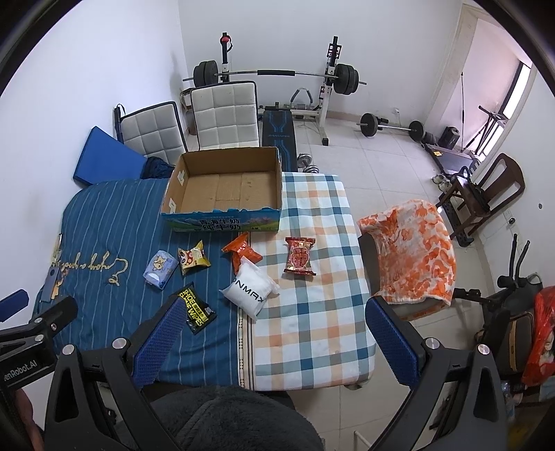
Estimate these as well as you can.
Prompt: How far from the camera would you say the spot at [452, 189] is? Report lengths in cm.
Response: 141.4 cm or so.

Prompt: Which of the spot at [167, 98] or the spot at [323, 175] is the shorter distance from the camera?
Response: Looks like the spot at [323, 175].

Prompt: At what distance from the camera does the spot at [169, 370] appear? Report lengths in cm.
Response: The spot at [169, 370] sits about 40.0 cm away.

